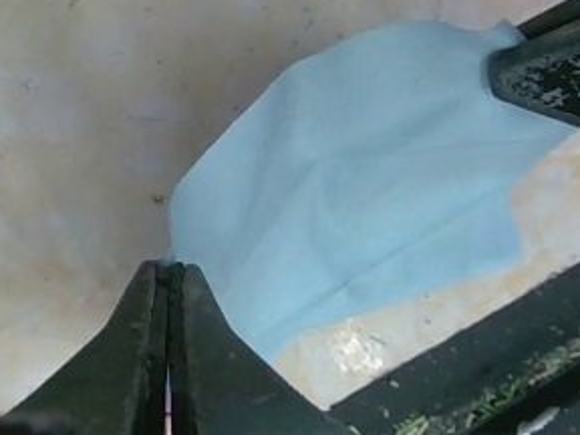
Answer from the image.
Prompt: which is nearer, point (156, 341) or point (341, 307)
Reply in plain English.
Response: I'd say point (156, 341).

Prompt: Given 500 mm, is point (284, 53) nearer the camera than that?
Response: Yes.

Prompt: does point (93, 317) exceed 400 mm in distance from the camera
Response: No.

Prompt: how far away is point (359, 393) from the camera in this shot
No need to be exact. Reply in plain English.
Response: Around 272 mm.

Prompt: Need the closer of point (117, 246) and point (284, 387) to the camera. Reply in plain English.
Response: Point (284, 387) is closest.

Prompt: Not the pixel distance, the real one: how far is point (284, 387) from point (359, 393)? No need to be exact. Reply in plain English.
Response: I'd say 188 mm.

